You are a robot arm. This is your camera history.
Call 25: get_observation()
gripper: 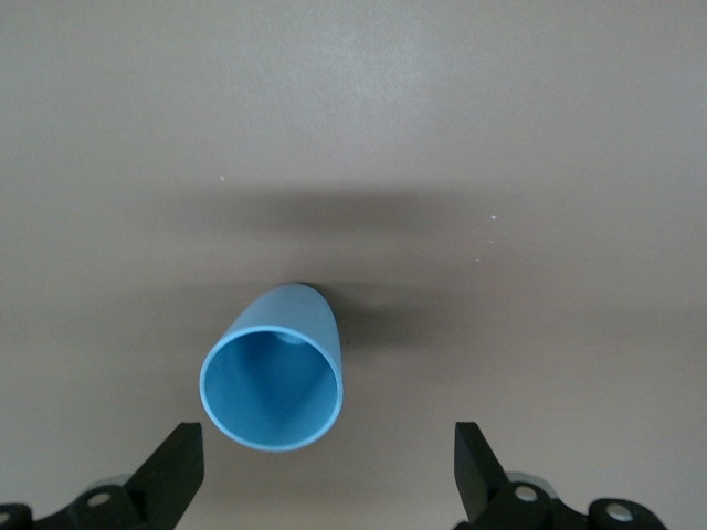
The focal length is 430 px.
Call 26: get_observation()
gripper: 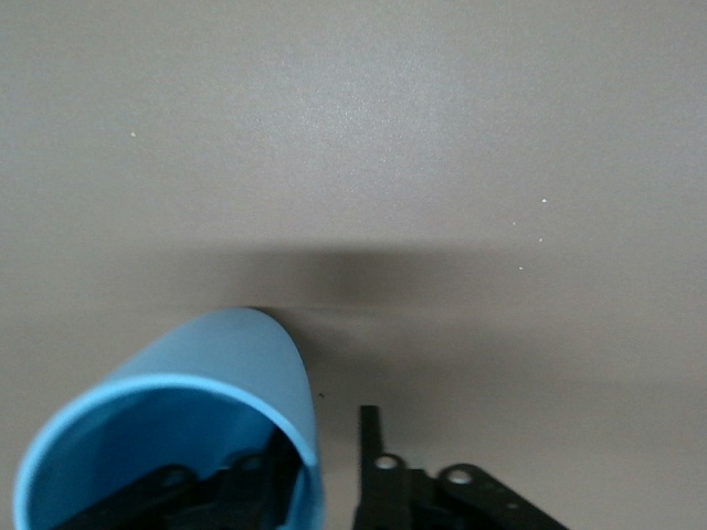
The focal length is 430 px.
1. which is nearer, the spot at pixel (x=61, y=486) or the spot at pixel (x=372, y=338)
The spot at pixel (x=61, y=486).
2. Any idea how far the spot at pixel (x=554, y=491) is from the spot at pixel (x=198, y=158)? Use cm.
25.2 cm.
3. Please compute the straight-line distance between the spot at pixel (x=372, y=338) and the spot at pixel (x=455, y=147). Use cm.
9.9 cm.
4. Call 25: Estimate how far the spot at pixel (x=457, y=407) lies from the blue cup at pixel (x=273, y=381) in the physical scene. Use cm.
16.3 cm.
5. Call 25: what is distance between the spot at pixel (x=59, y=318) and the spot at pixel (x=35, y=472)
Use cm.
16.3 cm.
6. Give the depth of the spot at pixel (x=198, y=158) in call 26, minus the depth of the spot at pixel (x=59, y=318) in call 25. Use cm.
-14.0 cm.
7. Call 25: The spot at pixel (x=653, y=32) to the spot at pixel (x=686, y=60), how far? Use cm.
3.0 cm.
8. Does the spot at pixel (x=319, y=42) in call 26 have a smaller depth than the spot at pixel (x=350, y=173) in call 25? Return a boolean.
True
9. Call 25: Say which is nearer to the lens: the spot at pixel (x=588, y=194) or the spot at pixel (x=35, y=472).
The spot at pixel (x=588, y=194).
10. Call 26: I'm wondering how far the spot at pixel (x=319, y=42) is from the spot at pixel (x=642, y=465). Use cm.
26.9 cm.
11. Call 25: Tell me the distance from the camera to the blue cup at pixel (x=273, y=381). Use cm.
30.3 cm.
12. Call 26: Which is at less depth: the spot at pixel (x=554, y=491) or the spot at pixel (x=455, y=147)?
The spot at pixel (x=455, y=147).
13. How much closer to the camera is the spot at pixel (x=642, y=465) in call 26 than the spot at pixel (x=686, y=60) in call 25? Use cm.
4.9 cm.
